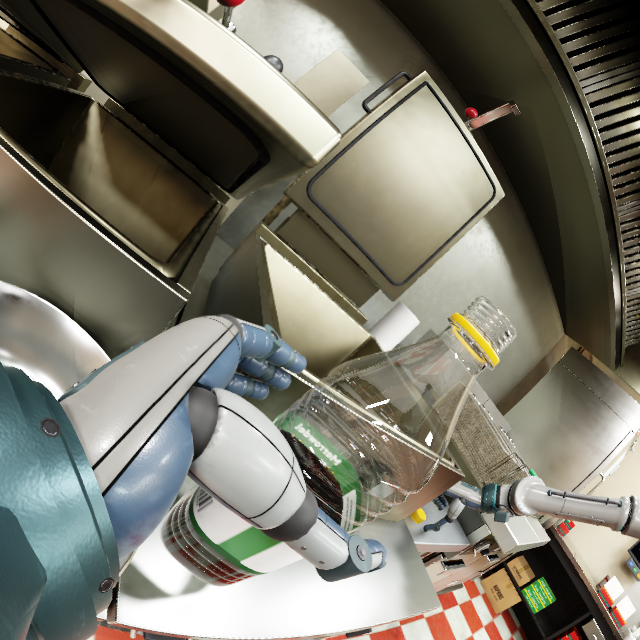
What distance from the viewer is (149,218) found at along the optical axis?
0.52 m

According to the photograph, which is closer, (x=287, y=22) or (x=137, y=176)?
(x=137, y=176)

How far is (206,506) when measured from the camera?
15.7 centimetres

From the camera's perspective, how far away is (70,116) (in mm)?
351

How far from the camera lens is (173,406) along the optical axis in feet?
0.22

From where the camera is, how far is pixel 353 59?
0.85 m

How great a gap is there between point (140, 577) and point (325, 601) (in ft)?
0.62

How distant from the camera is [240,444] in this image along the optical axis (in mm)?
76

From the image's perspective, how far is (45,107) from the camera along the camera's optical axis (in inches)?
10.55

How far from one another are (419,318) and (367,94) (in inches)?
40.03

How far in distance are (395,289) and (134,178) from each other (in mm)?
666

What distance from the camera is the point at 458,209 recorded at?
0.72m

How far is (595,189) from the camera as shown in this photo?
0.72 m

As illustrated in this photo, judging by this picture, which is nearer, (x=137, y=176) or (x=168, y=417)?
(x=168, y=417)

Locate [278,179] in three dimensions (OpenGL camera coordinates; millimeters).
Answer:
(-35, 120, -248)

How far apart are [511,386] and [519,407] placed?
0.29 metres

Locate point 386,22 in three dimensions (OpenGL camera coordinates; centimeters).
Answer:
(25.1, 112.5, -78.2)

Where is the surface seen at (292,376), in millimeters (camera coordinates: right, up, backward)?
(-22, -45, -243)

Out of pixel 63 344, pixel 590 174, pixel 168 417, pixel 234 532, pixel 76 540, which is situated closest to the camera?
pixel 76 540

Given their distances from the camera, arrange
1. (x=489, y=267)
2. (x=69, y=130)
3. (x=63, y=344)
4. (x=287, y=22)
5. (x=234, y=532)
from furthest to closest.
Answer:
(x=489, y=267)
(x=287, y=22)
(x=69, y=130)
(x=63, y=344)
(x=234, y=532)

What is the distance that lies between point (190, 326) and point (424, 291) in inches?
54.84

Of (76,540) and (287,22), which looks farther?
(287,22)

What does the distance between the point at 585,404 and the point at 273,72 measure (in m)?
2.10
